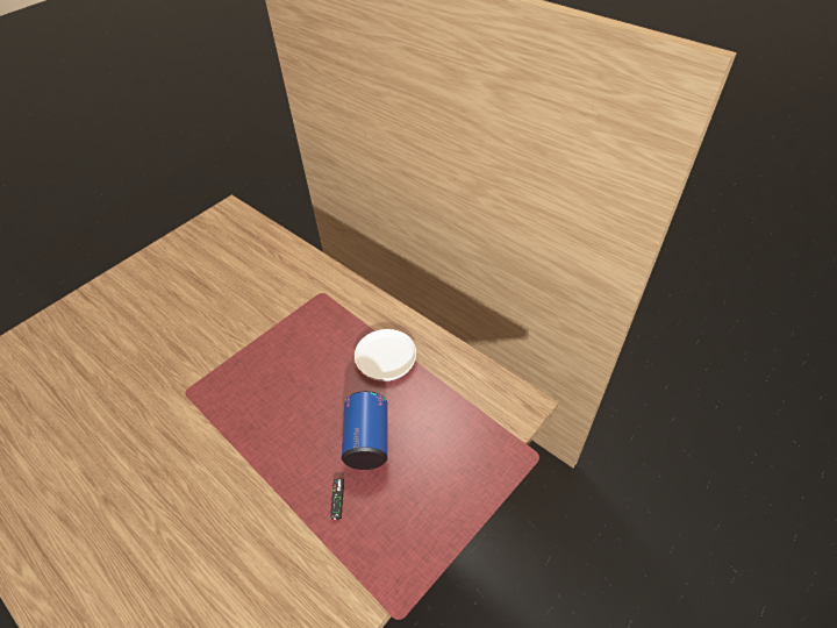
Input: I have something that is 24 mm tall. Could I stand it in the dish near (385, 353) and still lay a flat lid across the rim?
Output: No.
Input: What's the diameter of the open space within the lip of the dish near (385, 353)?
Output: 114 mm.
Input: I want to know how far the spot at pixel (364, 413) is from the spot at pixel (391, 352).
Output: 190 mm.
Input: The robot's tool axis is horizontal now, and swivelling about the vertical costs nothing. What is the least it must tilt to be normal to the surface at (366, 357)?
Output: 89°.
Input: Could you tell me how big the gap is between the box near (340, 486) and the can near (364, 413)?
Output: 20 mm.
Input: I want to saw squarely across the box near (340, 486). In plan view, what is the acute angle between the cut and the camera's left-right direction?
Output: 2°.
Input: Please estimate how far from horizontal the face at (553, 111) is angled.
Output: 90°.
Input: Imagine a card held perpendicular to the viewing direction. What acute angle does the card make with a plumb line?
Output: 50°.
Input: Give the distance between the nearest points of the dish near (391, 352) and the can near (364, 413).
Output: 57 mm.
